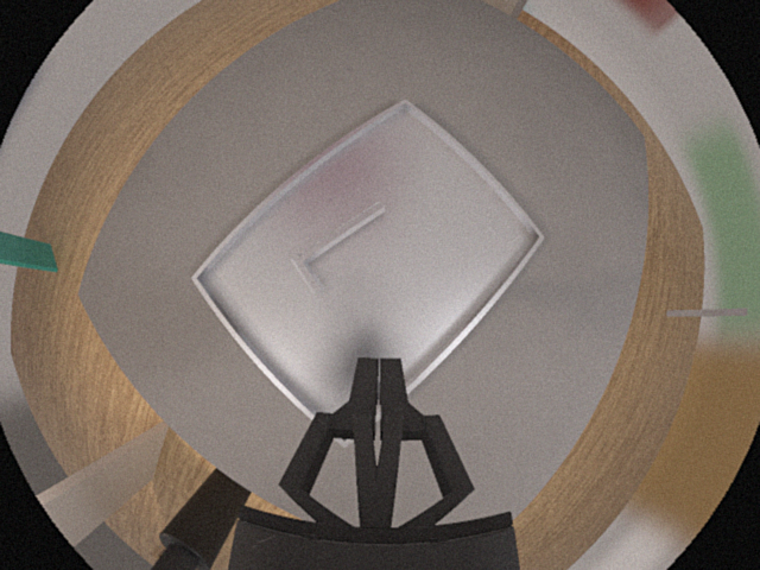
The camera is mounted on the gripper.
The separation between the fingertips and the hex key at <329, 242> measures 10 cm.
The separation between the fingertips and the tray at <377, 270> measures 8 cm.
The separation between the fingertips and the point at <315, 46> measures 35 cm.
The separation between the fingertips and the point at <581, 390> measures 25 cm.
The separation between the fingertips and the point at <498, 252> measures 14 cm.
